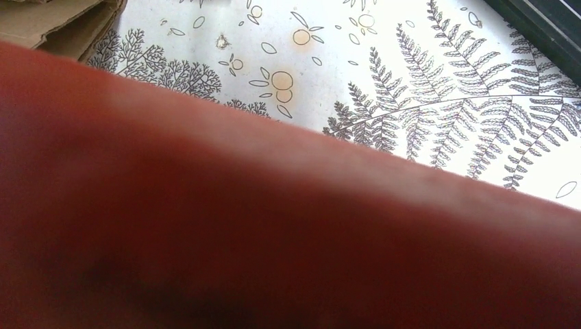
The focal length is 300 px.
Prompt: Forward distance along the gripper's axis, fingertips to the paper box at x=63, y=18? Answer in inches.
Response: 1.5

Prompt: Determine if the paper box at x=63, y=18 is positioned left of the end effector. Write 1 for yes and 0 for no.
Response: 1

